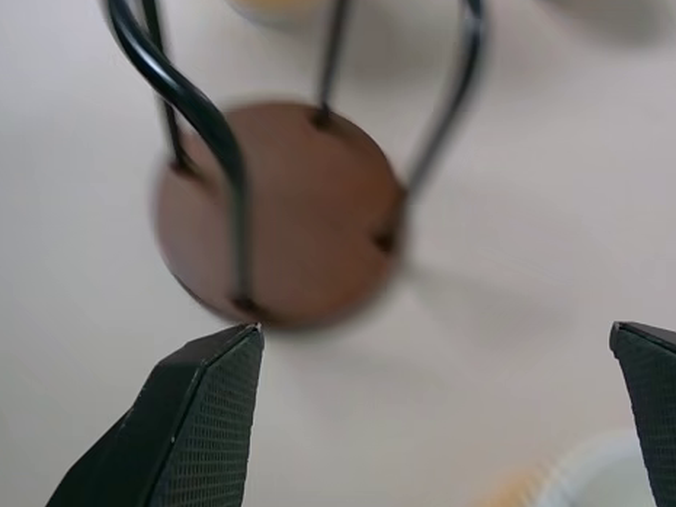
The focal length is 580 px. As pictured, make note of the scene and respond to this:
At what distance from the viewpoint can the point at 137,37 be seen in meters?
0.12

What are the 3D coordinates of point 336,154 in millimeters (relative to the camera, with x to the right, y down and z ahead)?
(0, -44, 260)

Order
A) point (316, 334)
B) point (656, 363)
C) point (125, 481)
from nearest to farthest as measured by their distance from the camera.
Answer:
point (125, 481), point (656, 363), point (316, 334)

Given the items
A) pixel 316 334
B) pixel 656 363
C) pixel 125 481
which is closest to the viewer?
pixel 125 481

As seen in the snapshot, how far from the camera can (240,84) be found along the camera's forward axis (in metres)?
0.28

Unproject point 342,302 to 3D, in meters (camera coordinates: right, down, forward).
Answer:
(0.002, 0.020, 0.236)

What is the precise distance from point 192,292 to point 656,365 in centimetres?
18.5

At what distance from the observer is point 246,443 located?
92mm

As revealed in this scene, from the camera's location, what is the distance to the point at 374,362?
0.24m

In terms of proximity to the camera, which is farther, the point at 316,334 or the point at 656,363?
the point at 316,334

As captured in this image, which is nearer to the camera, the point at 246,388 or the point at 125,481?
the point at 125,481

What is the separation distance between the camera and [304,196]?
0.820ft

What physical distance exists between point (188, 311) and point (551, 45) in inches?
9.47

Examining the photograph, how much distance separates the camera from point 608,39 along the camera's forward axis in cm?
32.5

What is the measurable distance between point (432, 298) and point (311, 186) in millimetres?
72

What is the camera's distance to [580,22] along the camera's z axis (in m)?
0.33

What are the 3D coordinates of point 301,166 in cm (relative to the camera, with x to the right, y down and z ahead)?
(-1.5, -3.8, 25.5)

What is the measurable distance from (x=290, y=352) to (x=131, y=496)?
0.17 m

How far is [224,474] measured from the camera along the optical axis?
7.9cm

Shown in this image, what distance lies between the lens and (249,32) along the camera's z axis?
288 millimetres

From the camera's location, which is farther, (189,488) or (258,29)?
(258,29)

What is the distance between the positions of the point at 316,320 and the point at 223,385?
0.15 metres

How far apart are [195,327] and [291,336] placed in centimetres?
3.8
